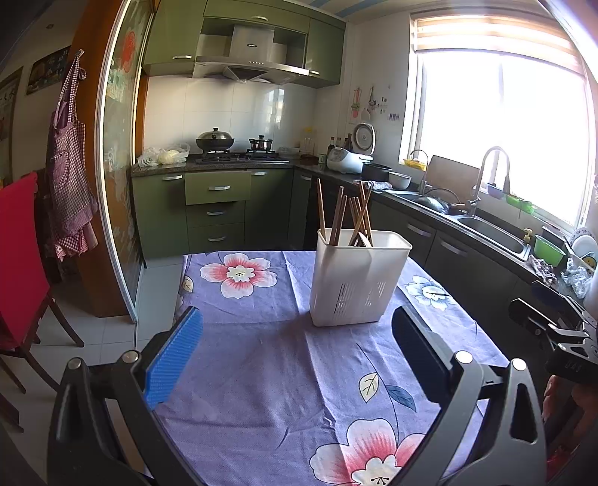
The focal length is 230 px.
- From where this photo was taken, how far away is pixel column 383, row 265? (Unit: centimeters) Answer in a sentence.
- The depth of pixel column 383, row 265 is 32.6 cm.
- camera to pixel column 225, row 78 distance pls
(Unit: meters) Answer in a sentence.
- The z-distance from the camera to pixel column 225, row 78 is 1.652 m.
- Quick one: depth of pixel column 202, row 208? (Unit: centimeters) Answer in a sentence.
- The camera is separated from pixel column 202, row 208 by 159.3 cm.
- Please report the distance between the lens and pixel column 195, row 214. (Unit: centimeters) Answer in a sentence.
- The depth of pixel column 195, row 214 is 158.8 cm.
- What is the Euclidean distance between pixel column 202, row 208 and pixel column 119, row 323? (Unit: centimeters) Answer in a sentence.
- The Euclidean distance from pixel column 202, row 208 to pixel column 119, row 323 measures 101.8 cm.
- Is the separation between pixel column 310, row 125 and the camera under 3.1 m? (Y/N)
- Y
